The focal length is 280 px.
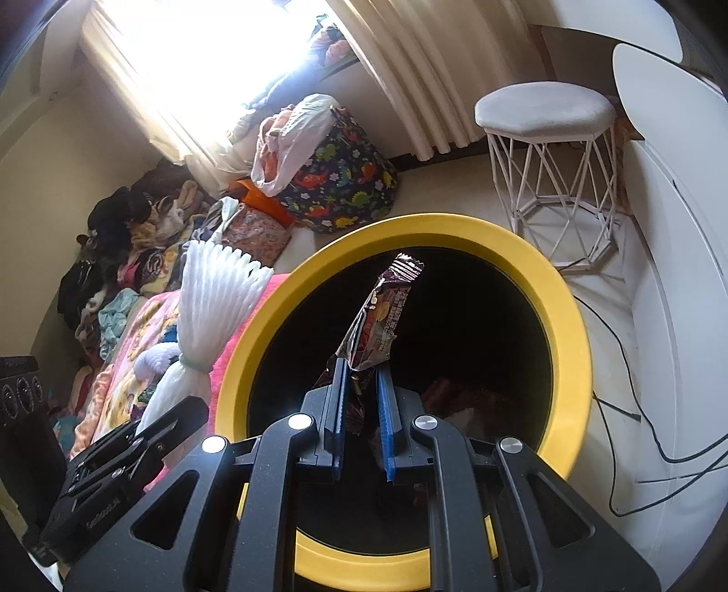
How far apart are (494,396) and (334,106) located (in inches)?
45.25

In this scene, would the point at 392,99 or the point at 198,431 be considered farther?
the point at 392,99

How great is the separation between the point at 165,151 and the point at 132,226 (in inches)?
24.39

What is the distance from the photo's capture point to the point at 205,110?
1.234m

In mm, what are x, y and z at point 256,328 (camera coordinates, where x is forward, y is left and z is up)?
(250, 100, -28)

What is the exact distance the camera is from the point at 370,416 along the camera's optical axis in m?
0.114

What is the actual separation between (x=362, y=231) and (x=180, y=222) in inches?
68.93

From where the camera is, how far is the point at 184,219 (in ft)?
5.009

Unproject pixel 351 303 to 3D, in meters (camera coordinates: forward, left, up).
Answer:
(0.273, 0.011, -0.005)

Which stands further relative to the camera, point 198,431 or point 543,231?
point 543,231

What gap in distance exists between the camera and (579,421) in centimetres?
8.6

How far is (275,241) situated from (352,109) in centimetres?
82.4

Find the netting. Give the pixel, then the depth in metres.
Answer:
[214,292], 0.144 metres

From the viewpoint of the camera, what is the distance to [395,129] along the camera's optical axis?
111.8 cm

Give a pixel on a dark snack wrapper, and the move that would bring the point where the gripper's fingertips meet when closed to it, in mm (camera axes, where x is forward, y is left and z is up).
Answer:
[385,314], offset (-11, -9, 30)

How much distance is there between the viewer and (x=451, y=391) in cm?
32.2

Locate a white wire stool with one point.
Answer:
(546,137)

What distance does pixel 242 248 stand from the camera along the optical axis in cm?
136.5

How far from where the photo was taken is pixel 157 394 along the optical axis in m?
0.127
